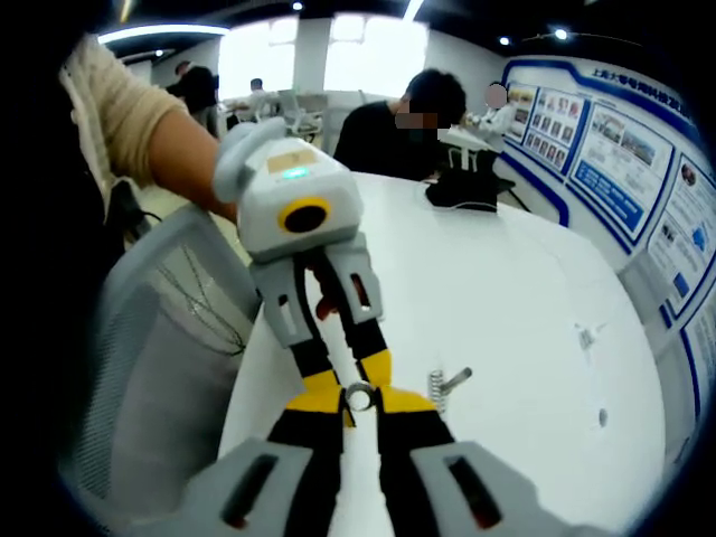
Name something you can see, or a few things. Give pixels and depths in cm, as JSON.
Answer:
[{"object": "spring", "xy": [437, 386], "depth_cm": 24.9}]

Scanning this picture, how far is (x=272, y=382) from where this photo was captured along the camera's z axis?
23.2cm

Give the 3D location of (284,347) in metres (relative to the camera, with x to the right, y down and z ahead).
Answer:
(-0.049, 0.045, 0.140)

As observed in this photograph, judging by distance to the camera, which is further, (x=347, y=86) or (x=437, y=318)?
(x=347, y=86)

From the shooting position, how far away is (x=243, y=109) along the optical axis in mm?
2490

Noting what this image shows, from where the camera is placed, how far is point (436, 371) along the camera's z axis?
0.263 metres

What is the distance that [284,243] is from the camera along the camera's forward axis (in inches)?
5.32

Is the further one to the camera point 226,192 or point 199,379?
point 199,379

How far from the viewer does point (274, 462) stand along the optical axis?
0.047 m

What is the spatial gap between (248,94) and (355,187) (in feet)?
12.644

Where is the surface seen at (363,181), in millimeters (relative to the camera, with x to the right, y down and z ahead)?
(3, -259, 607)

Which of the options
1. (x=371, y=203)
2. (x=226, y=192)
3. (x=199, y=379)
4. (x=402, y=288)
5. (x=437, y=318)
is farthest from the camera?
(x=371, y=203)

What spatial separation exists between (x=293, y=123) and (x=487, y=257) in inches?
98.98

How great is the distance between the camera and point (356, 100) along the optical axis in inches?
128.86

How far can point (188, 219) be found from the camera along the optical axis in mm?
201

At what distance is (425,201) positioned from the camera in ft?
1.865

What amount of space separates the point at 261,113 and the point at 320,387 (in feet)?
13.268

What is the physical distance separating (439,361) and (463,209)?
0.451 meters
